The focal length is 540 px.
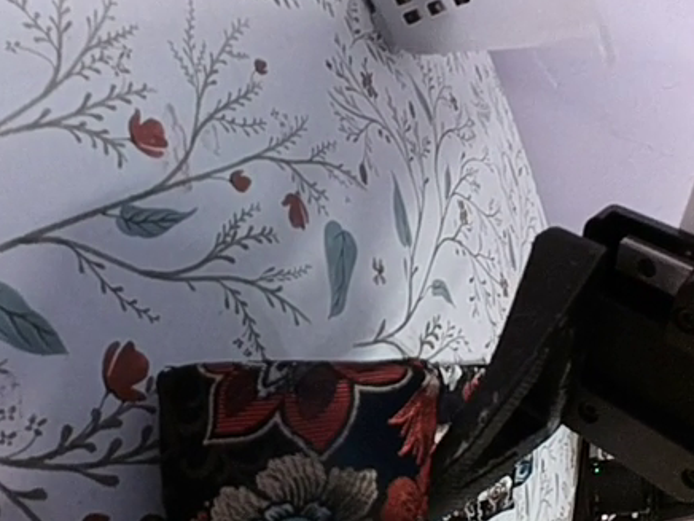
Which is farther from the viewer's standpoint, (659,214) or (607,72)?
(659,214)

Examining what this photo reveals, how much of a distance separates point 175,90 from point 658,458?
16.7 centimetres

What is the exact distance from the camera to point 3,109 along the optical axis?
3.30 inches

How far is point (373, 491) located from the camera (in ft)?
0.24

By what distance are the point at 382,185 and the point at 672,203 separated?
0.51 m

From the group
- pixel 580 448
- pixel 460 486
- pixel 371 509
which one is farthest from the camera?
pixel 580 448

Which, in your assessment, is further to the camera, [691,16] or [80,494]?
[691,16]

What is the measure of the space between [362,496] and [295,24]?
165 millimetres

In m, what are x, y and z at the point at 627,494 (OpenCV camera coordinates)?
(0.293, 0.237, 0.475)

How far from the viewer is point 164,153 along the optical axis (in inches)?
4.67

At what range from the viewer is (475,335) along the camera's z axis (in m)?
0.28

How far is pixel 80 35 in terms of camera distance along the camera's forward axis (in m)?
0.10

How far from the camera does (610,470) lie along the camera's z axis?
498mm

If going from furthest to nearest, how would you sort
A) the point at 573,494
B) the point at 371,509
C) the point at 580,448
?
the point at 580,448, the point at 573,494, the point at 371,509

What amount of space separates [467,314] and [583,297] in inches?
5.92

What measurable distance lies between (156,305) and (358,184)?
108 mm

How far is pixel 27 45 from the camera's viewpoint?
0.295 ft

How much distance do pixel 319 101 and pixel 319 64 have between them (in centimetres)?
1.8

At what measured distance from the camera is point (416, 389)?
0.270 feet

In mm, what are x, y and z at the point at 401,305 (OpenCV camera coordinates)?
(21, 17, 208)

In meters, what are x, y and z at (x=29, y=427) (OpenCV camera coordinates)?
(-0.053, 0.028, 0.077)

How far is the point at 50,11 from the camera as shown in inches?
3.76
